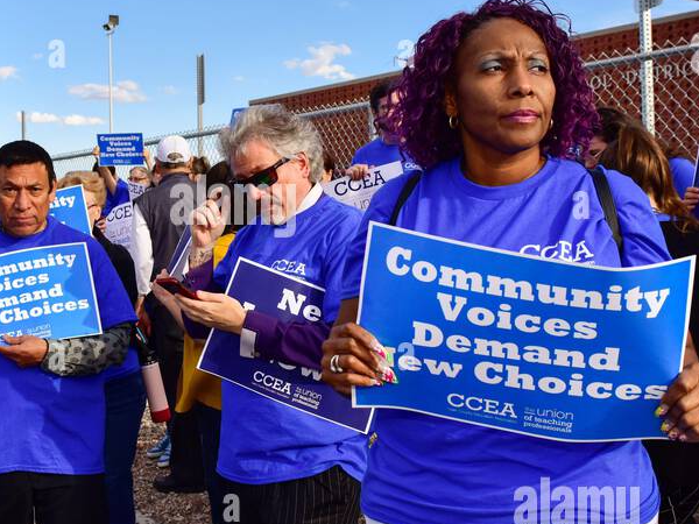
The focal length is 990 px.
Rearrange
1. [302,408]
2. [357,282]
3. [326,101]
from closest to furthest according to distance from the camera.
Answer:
[357,282], [302,408], [326,101]

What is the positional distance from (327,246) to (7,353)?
3.70 ft

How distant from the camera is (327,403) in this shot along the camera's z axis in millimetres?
2819

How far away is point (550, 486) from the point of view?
6.21 feet

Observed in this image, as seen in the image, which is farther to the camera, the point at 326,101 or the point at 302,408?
the point at 326,101

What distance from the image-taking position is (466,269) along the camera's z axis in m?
1.92

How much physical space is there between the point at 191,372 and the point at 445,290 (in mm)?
1618

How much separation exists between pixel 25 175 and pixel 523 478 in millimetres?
2178

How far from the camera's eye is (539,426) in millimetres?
1878

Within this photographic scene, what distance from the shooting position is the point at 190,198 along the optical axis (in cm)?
628

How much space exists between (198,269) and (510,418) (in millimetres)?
1556

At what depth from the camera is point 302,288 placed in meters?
2.84

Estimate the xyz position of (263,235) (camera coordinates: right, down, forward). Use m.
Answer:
(-0.26, -0.08, 3.00)

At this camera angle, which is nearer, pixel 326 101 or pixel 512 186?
pixel 512 186

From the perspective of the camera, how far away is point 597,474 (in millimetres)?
1915

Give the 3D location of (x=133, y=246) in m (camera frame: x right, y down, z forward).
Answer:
(-1.37, -0.10, 6.18)

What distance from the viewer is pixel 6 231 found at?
11.2 ft

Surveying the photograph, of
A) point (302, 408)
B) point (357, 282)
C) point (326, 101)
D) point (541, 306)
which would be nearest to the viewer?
point (541, 306)

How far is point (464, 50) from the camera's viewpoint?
6.94 ft

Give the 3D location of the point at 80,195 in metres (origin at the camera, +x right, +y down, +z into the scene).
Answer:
(-1.65, -0.41, 5.98)

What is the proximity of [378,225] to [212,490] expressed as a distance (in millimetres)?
1845

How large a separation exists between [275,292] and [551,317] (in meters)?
1.11

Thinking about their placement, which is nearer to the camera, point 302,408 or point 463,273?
point 463,273
